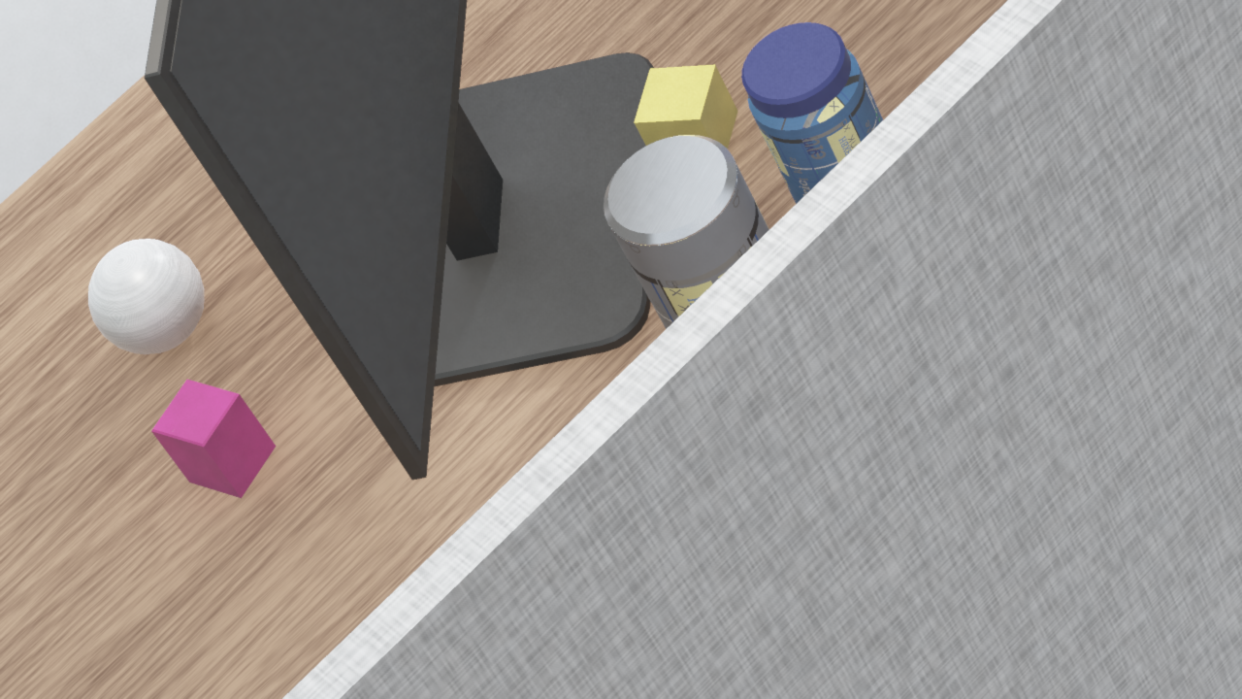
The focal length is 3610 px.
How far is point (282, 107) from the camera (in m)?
1.741
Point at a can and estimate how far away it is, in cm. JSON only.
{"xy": [681, 218], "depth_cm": 186.6}
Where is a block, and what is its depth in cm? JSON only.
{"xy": [213, 438], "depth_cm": 197.7}
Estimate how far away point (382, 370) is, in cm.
180.2
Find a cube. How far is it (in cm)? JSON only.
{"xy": [686, 105], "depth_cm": 201.8}
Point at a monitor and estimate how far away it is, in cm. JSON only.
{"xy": [405, 171], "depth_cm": 189.0}
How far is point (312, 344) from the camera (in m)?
2.063
